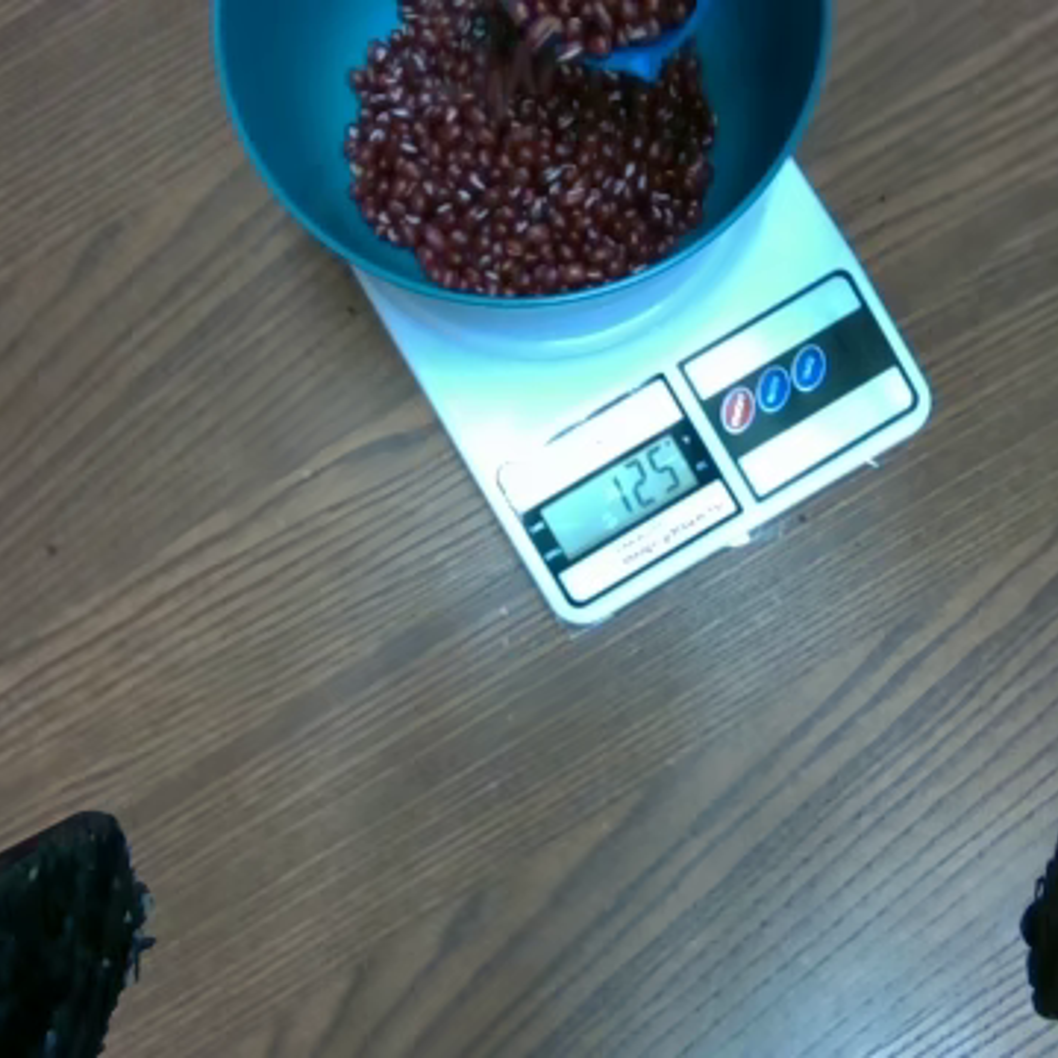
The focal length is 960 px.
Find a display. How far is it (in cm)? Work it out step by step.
Position in the image: (650, 480)
Edges: (555, 534), (685, 459)
Span in the image = sqrt((685 - 555)^2 + (534 - 459)^2) = 150 px
True span: about 5.2 cm
Depth = focal length * true span / span in the image = 960 * 5.2 / 150 = 33.3 cm
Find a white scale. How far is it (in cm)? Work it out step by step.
Position in the image: (656, 409)
Edges: (466, 459), (843, 241)
Span in the image = sqrt((843 - 466)^2 + (459 - 241)^2) = 435 px
True span: about 15.2 cm
Depth = focal length * true span / span in the image = 960 * 15.2 / 435 = 33.5 cm
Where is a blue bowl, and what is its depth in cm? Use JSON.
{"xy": [292, 42], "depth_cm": 28.8}
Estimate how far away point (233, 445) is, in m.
0.351
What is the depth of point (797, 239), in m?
0.333
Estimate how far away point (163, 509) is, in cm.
35.0
